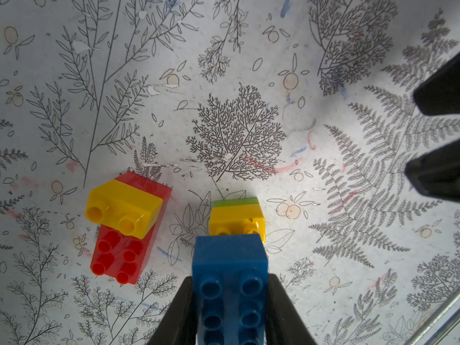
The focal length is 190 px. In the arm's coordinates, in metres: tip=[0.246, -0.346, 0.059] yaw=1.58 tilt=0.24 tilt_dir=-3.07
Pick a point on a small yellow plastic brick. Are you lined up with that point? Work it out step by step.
Small yellow plastic brick: at (240, 219)
Going straight down, the gripper lands at: (228, 283)
Error right in the image ≈ 0.007 m
Error up in the image ≈ 0.022 m
Image right, in the arm's axes = (cos(yaw), sin(yaw)) = (cos(1.58), sin(1.58)) = (-0.009, 1.000)
Image up, in the arm's axes = (-sin(yaw), cos(yaw)) = (-1.000, -0.009)
Move = error right * image right + error up * image up = 0.007 * (-0.009, 1.000) + 0.022 * (-1.000, -0.009) = (-0.022, 0.007) m
Goal = tip + move = (0.246, -0.346) + (-0.022, 0.007) = (0.224, -0.339) m
Distance to move = sqrt((-0.022)^2 + 0.007^2) = 0.023 m
Lined up (within 0.02 m)? 0.023 >= 0.02, so no
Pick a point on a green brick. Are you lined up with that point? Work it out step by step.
Green brick: at (250, 200)
Going straight down, the gripper lands at: (228, 283)
Error right in the image ≈ 0.015 m
Error up in the image ≈ 0.024 m
Image right, in the arm's axes = (cos(yaw), sin(yaw)) = (cos(1.58), sin(1.58)) = (-0.009, 1.000)
Image up, in the arm's axes = (-sin(yaw), cos(yaw)) = (-1.000, -0.009)
Move = error right * image right + error up * image up = 0.015 * (-0.009, 1.000) + 0.024 * (-1.000, -0.009) = (-0.024, 0.015) m
Goal = tip + move = (0.246, -0.346) + (-0.024, 0.015) = (0.222, -0.331) m
Distance to move = sqrt((-0.024)^2 + 0.015^2) = 0.028 m
Lined up (within 0.02 m)? 0.028 >= 0.02, so no
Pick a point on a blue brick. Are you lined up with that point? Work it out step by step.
Blue brick: at (231, 261)
Going straight down, the gripper lands at: (228, 283)
Error right in the image ≈ 0.001 m
Error up in the image ≈ 0.020 m
Image right, in the arm's axes = (cos(yaw), sin(yaw)) = (cos(1.58), sin(1.58)) = (-0.009, 1.000)
Image up, in the arm's axes = (-sin(yaw), cos(yaw)) = (-1.000, -0.009)
Move = error right * image right + error up * image up = 0.001 * (-0.009, 1.000) + 0.020 * (-1.000, -0.009) = (-0.020, 0.001) m
Goal = tip + move = (0.246, -0.346) + (-0.020, 0.001) = (0.226, -0.345) m
Distance to move = sqrt((-0.020)^2 + 0.001^2) = 0.02002 m
Lined up (within 0.02 m)? 0.02002 >= 0.02, so no
